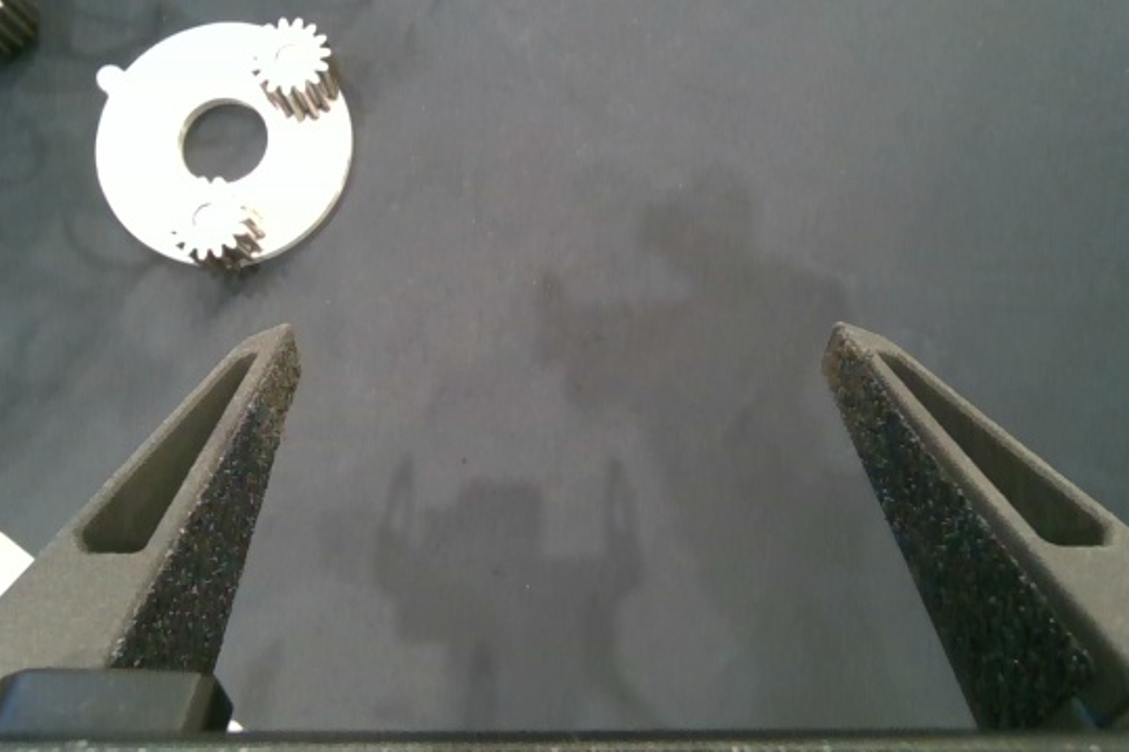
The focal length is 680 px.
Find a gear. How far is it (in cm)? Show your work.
Location: (291, 63)
Edge pixels: (253, 74), (332, 64)
Size in pixels = sqrt((332 - 253)^2 + (74 - 64)^2) = 80 px
True size: about 4.3 cm
Distance = focal length * true size / size in pixels = 680 * 4.3 / 80 = 36.5 cm
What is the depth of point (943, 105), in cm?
37.3
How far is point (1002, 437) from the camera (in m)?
0.09
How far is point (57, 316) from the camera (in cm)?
36.2
